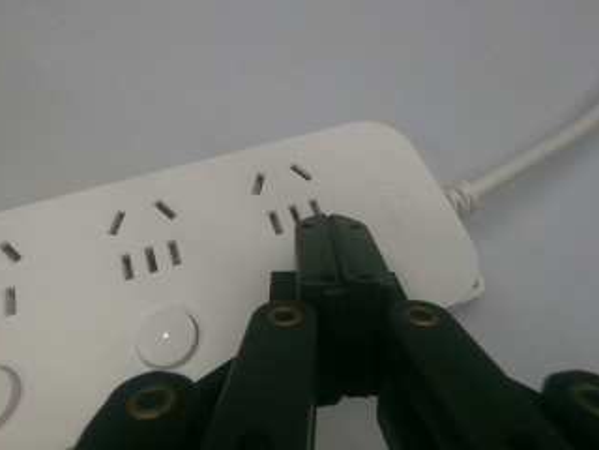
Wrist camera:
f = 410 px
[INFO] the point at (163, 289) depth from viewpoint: 111 millimeters
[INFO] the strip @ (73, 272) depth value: 111 millimeters
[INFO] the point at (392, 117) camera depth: 185 millimeters
